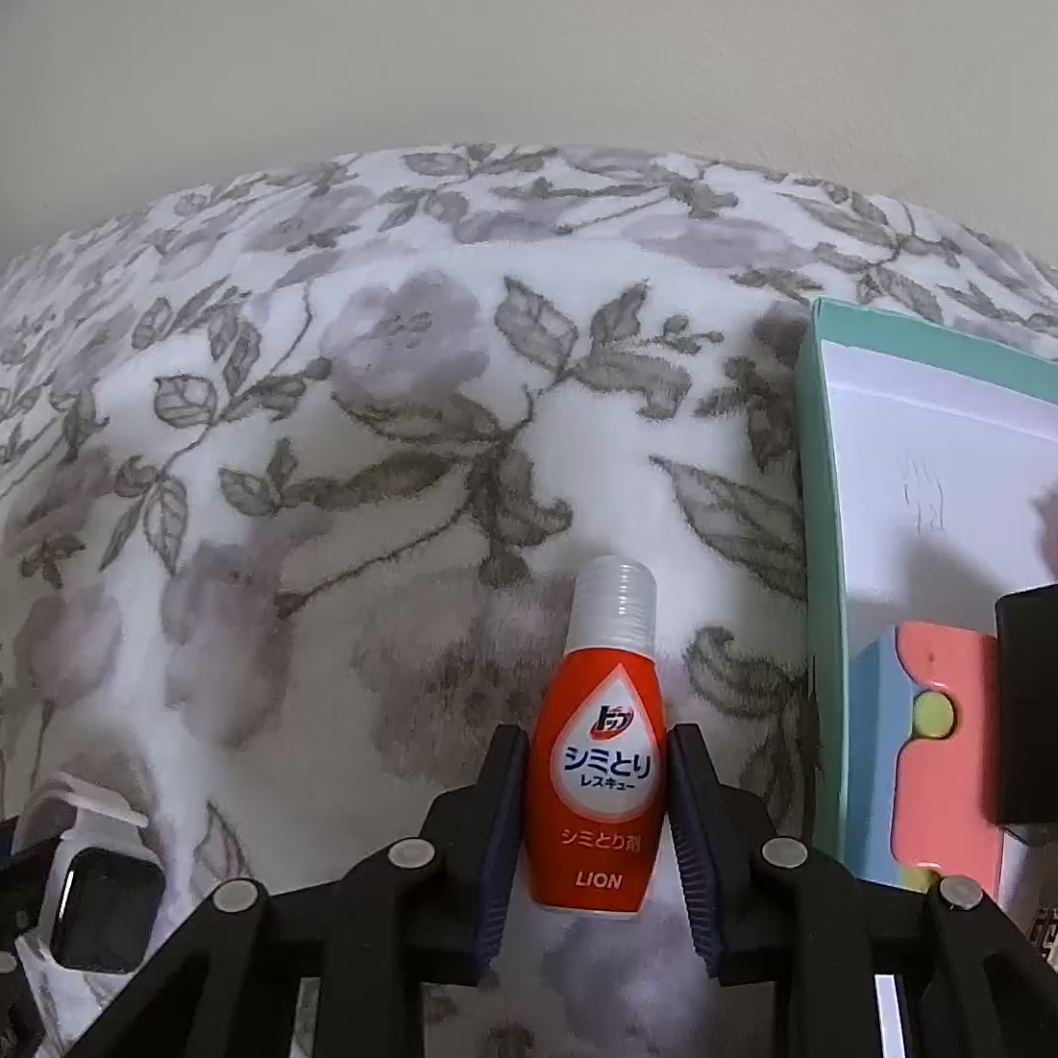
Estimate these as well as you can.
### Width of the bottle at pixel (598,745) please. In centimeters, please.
2.5 centimeters or so.

